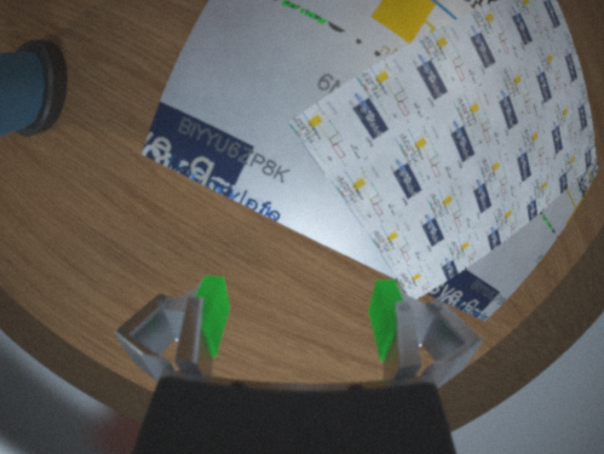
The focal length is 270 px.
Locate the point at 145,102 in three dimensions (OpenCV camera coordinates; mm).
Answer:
(-116, -92, 163)

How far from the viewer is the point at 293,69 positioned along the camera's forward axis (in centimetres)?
15.8

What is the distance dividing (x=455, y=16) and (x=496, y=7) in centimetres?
4.7

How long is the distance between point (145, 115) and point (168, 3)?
88 millimetres

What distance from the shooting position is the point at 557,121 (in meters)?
0.164

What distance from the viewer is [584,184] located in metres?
0.194

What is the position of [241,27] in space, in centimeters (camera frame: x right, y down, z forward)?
(-4.0, -13.2, 14.2)

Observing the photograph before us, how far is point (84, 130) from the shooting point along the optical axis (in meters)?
0.167

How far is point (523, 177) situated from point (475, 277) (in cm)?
11.7

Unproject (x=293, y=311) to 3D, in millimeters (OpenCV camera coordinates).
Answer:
(-8, 84, 261)

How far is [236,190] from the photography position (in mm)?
198

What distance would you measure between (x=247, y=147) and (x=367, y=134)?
8.5 centimetres

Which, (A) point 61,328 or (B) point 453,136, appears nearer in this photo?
(B) point 453,136

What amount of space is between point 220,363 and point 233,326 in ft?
0.279

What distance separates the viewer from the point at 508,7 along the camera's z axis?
12.1 centimetres

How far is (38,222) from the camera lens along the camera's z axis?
0.207 m

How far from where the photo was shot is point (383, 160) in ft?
0.619

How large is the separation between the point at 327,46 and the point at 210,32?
0.080 metres

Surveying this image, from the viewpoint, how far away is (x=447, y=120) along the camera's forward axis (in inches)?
6.80
